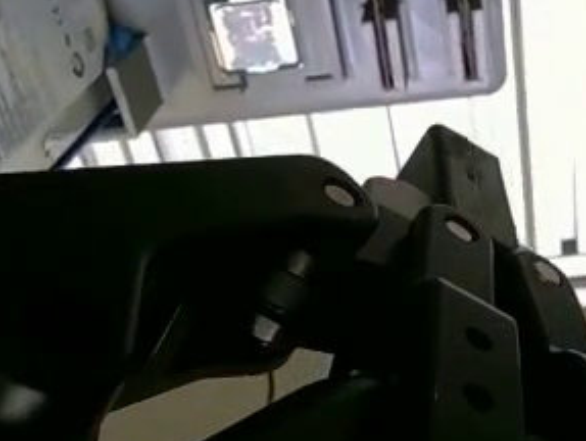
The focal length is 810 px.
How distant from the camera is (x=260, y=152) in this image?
1.325 ft

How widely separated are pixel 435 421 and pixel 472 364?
12 mm

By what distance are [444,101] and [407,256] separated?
0.901ft

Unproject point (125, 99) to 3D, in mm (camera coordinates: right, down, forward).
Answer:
(-69, -51, 351)

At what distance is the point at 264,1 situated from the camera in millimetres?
344

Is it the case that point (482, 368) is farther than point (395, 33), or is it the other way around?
point (395, 33)

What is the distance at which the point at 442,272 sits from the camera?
0.105 metres

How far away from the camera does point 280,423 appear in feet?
0.262

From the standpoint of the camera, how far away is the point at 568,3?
13.33 inches

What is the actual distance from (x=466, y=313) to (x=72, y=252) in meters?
0.044

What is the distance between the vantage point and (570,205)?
0.395 meters

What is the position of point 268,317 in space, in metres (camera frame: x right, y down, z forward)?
(-0.003, 0.013, 0.109)

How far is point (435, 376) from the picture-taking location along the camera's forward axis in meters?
0.081

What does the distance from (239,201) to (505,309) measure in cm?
4.2

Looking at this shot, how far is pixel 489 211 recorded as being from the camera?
13.5 centimetres

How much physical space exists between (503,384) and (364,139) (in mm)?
312

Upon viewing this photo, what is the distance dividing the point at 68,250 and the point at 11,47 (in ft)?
0.757

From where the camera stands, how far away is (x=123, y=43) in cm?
36.6

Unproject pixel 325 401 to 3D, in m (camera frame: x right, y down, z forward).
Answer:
(0.004, 0.019, 0.084)

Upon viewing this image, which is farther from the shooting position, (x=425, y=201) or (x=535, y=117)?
(x=535, y=117)

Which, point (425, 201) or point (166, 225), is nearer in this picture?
point (166, 225)

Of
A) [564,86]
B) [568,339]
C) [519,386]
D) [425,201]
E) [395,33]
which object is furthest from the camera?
[564,86]

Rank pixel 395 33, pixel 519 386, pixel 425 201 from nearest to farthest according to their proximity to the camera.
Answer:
pixel 519 386 → pixel 425 201 → pixel 395 33
